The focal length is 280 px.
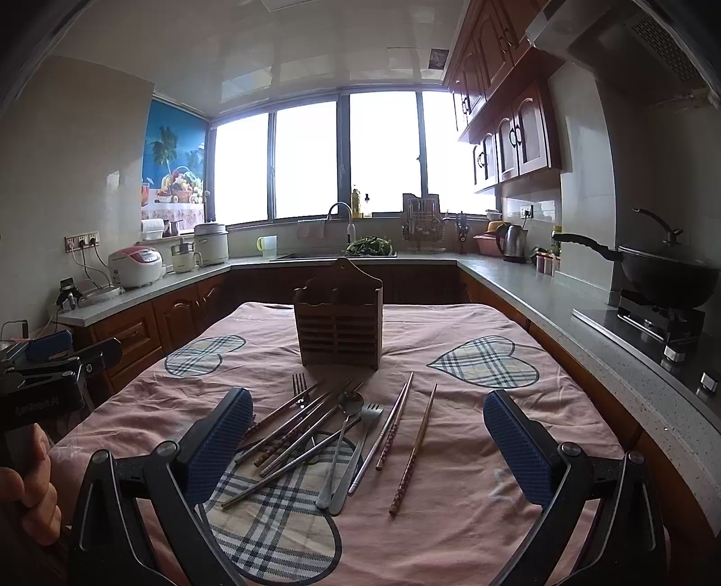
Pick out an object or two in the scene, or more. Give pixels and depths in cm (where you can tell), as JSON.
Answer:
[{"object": "pink tablecloth", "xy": [473, 406], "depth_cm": 31.7}, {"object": "spoon", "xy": [349, 408], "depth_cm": 35.0}, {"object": "slatted wooden utensil holder", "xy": [338, 324], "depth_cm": 42.4}, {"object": "stove", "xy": [652, 324]}]

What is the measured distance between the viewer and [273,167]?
2131mm

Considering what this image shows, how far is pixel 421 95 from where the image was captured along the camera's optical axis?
173.9 cm

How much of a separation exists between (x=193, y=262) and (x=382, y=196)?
4.847ft

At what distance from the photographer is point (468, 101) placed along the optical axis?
132.8 cm

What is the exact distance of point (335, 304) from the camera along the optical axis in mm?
412

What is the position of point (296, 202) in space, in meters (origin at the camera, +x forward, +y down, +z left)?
(2.224, -0.919, 0.603)

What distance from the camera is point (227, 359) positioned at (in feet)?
1.636

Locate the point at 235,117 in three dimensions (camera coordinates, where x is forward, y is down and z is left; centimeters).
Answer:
(197.0, -183.5, 125.2)

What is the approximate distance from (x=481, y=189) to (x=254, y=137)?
202.9 cm

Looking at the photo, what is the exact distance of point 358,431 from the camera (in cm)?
30.7

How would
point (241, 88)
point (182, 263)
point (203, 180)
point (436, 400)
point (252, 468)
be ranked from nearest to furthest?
point (252, 468)
point (436, 400)
point (182, 263)
point (241, 88)
point (203, 180)

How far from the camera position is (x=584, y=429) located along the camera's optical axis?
226 mm

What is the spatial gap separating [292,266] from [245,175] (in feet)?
4.557

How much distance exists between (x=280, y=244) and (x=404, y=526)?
86.56 inches

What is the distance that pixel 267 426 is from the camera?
0.320m

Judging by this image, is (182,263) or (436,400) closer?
(436,400)

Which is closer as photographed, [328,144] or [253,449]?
[253,449]
